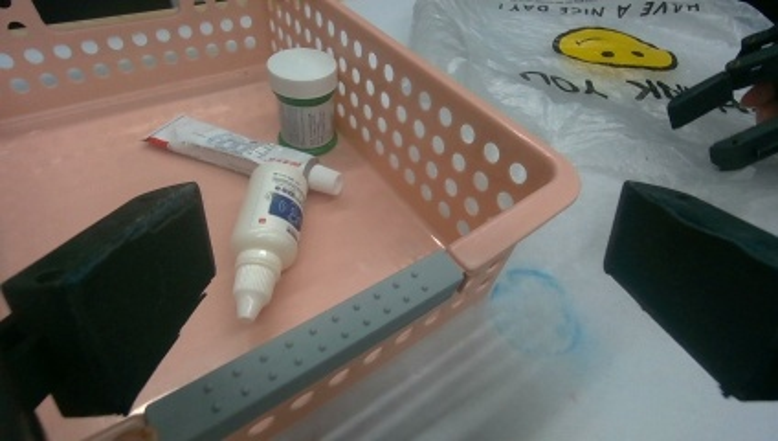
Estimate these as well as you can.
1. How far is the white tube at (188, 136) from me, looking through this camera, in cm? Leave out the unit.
24.3
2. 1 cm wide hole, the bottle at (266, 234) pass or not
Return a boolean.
False
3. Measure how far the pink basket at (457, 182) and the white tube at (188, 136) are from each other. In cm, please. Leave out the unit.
16.8
